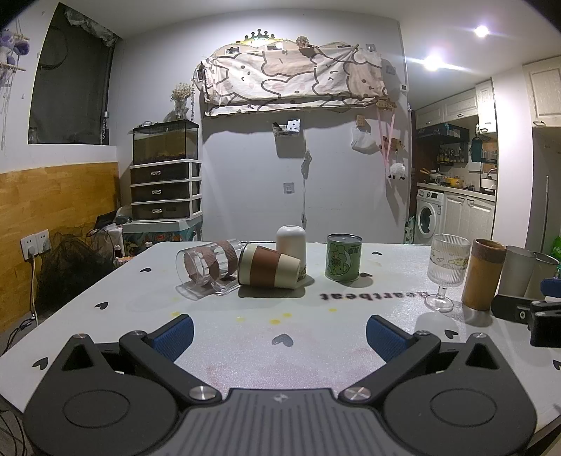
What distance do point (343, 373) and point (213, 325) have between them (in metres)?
0.196

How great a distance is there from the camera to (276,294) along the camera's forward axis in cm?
46.5

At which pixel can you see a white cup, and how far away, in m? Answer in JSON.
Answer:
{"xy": [291, 244], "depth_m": 0.506}

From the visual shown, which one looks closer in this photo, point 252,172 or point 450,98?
point 252,172

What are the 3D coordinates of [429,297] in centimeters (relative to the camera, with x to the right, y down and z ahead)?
(27.6, 7.7, 42.0)

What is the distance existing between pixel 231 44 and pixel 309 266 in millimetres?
1295

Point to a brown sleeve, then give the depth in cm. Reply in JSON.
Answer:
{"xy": [268, 267], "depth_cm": 45.2}

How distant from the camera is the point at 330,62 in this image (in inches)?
41.59

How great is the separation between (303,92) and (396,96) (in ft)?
1.651

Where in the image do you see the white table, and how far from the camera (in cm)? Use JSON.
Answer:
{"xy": [245, 347], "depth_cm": 31.7}

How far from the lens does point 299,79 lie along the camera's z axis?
3.579ft

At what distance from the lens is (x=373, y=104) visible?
3.647 feet

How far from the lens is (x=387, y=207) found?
1304mm

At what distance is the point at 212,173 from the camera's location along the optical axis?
1.294 metres

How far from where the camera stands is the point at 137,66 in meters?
1.085

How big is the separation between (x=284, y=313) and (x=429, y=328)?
0.749ft

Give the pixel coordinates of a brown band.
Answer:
[207,267]

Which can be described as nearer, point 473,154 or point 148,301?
point 148,301

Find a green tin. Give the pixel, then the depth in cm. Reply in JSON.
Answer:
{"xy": [344, 258], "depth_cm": 49.6}

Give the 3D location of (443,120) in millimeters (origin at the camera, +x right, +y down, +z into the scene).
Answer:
(1859, -1532, 2249)

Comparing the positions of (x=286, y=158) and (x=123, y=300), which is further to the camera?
(x=286, y=158)

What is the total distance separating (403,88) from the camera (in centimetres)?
108.2
